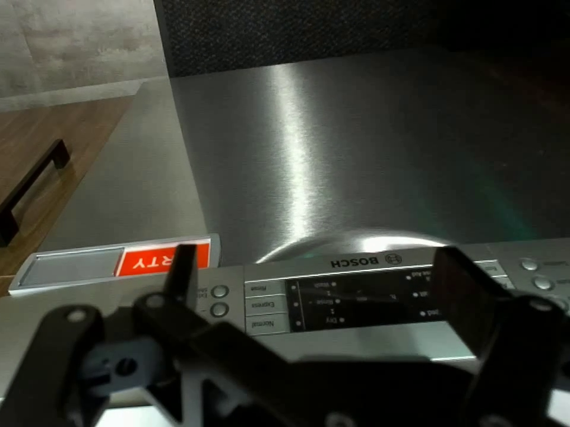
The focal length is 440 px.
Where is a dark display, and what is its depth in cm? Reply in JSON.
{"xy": [355, 300], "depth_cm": 29.8}
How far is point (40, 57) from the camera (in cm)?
95.6
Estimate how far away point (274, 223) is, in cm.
40.4
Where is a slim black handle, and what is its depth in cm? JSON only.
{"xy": [2, 223], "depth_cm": 46.8}
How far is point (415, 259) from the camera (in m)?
0.32
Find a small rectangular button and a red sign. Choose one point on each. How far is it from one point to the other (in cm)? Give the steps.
Small rectangular button: pixel (271, 324), depth ~ 29.1 cm
Red sign: pixel (145, 261), depth ~ 37.3 cm
Gap across the image ~ 10.6 cm
Depth gap = 37.3 - 29.1 = 8.2 cm
Total distance = sqrt(gap across the image**2 + depth gap**2) = sqrt(10.6**2 + 8.2**2) = 13.4 cm
